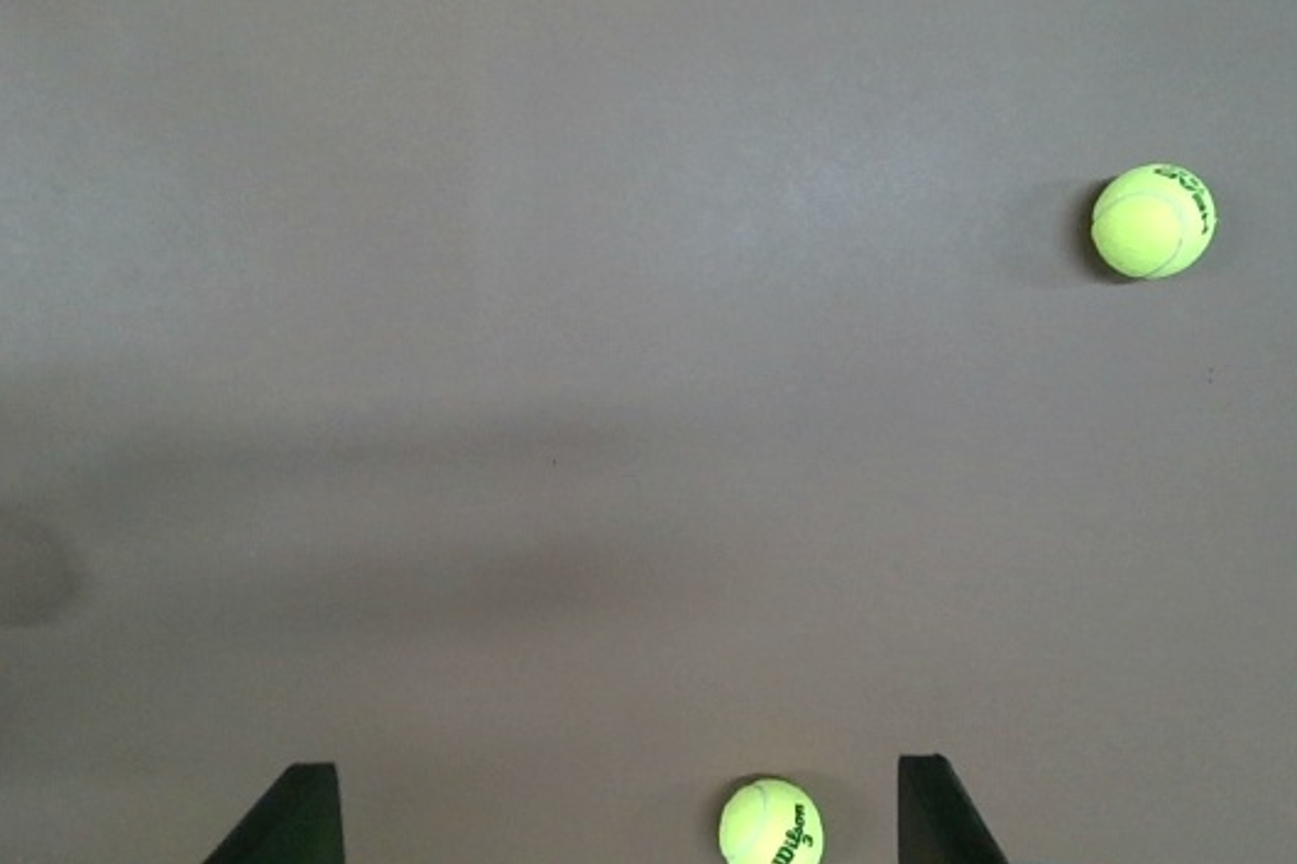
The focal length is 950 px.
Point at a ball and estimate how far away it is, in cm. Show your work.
Position in the image: (774, 835)
Edges: (718, 837), (823, 837)
Apparent size = 823 - 718 = 105 px
Real size ~ 6.8 cm
Distance from the camera = focal length * real size / apparent size = 950 * 6.8 / 105 = 61.5 cm
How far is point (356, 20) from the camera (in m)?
0.567
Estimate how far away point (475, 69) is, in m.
0.574
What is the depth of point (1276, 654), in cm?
64.3
